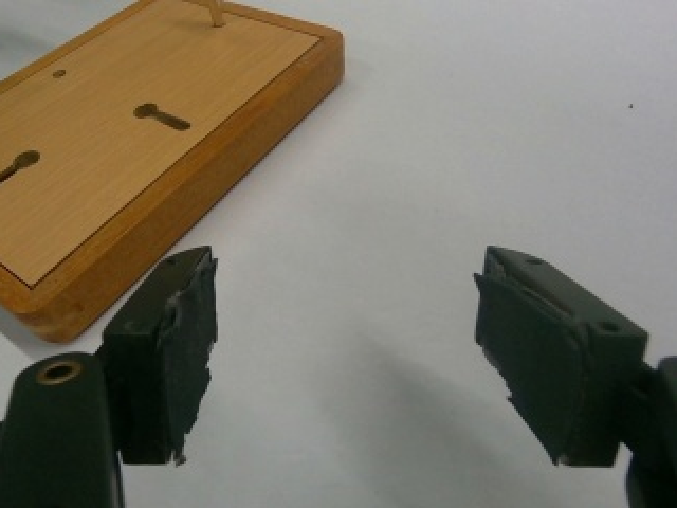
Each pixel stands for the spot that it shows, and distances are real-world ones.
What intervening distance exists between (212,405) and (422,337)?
64mm

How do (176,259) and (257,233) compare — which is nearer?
(176,259)

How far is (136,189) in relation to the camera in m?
0.151

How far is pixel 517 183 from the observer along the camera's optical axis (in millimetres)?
176

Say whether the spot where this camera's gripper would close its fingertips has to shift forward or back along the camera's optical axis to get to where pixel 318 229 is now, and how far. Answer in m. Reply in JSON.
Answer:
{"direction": "forward", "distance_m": 0.053}

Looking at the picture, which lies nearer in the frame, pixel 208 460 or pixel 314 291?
pixel 208 460

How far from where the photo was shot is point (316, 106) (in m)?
0.208

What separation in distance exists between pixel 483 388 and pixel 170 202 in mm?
113

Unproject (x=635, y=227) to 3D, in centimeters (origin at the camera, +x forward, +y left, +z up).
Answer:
(16.2, -10.0, 0.9)

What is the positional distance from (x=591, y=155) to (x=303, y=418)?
14.7 centimetres

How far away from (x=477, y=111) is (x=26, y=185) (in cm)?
18.0

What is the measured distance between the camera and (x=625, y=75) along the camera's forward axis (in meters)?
0.213

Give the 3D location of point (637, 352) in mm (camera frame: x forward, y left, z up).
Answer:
(68, -42, -14)

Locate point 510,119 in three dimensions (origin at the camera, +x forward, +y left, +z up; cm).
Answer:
(19.8, -7.2, 5.7)

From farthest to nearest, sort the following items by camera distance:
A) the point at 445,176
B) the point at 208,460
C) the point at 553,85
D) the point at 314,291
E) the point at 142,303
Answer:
the point at 553,85
the point at 445,176
the point at 314,291
the point at 208,460
the point at 142,303

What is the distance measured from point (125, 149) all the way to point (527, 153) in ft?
0.504

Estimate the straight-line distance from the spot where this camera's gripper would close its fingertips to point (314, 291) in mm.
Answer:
39

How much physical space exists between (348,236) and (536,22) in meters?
0.172

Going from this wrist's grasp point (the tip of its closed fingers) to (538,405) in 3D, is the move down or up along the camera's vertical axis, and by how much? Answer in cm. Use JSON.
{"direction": "down", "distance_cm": 1.9}

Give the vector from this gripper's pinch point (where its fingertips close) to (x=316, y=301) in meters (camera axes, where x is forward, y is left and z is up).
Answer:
(0.036, 0.009, -0.009)

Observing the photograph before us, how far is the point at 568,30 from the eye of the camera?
9.38 inches

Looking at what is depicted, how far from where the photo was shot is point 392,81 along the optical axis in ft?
0.717

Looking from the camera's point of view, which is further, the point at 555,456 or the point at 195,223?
the point at 195,223

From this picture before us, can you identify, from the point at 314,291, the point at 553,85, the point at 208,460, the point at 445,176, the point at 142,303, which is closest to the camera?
the point at 142,303

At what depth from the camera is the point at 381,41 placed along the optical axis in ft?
0.790

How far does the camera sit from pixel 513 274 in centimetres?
8.9

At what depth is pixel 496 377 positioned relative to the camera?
0.432 ft
